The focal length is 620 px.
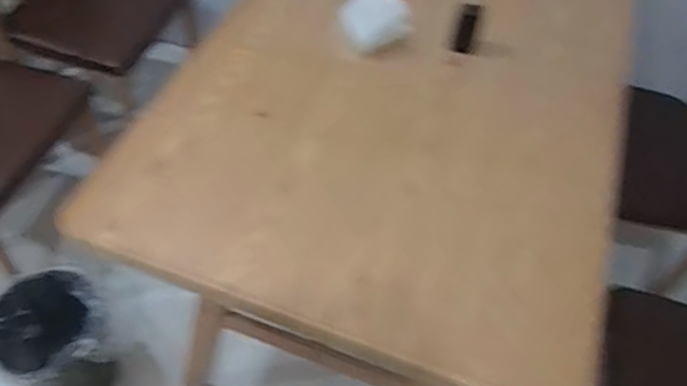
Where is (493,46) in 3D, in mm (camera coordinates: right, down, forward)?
(264, -256, 1099)

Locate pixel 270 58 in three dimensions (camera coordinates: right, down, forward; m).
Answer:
(-0.121, -0.223, 1.024)

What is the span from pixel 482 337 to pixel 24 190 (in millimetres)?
1421

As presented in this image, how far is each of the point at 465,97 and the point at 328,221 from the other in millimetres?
353

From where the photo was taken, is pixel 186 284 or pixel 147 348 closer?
pixel 186 284

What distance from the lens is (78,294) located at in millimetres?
1272

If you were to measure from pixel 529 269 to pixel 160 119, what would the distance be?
584mm

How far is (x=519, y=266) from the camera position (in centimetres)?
79.9

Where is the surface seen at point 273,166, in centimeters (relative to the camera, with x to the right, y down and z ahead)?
(-10.0, -3.8, 88.3)

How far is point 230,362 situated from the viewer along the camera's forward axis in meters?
1.407

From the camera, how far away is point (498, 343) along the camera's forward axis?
2.467 feet

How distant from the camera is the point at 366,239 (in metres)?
0.821

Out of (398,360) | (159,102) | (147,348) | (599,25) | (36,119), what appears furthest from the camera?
(147,348)

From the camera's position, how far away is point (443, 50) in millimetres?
1092

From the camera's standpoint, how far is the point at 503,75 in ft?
3.525

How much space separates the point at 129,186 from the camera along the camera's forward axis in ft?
2.793

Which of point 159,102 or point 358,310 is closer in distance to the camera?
point 358,310

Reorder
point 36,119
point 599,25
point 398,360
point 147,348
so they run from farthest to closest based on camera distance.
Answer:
point 147,348 → point 36,119 → point 599,25 → point 398,360

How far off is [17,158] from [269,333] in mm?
633

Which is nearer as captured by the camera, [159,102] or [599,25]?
[159,102]

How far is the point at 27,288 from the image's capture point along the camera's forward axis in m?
1.246

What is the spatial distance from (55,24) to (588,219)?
1.349 m

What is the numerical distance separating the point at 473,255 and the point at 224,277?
1.064ft
